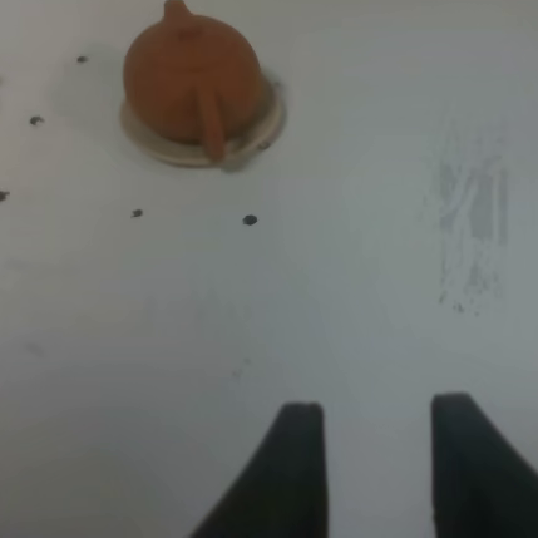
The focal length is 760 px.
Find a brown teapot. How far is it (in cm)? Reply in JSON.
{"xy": [195, 83], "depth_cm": 46.7}
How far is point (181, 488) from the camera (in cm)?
37.0
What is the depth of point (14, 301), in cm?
43.4
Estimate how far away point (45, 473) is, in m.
0.10
